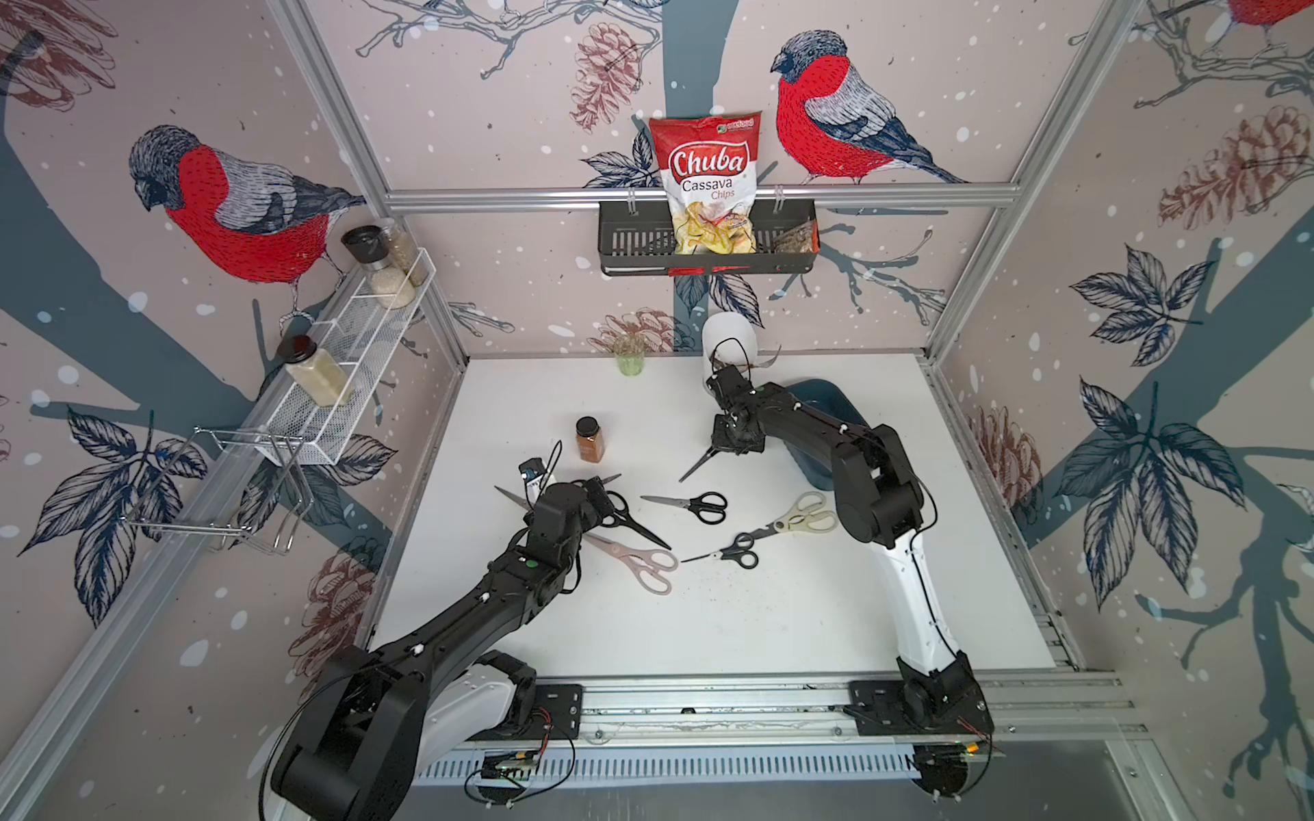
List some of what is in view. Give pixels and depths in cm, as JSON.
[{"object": "pink kitchen scissors", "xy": [648, 566], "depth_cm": 89.4}, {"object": "yellow spice jar on shelf", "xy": [319, 375], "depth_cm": 67.7}, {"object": "green glass cup", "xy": [631, 358], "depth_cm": 112.9}, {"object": "circuit board with wires", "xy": [549, 763], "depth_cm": 71.1}, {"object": "black-lid spice jar on shelf", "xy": [391, 288], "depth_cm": 84.1}, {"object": "glass jar behind on shelf", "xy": [416, 267], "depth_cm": 88.2}]
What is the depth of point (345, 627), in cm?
84.7
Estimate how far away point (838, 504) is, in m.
0.628
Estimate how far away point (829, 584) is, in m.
0.873
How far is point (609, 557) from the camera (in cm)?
90.4
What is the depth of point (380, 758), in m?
0.400
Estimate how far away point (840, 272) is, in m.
1.135
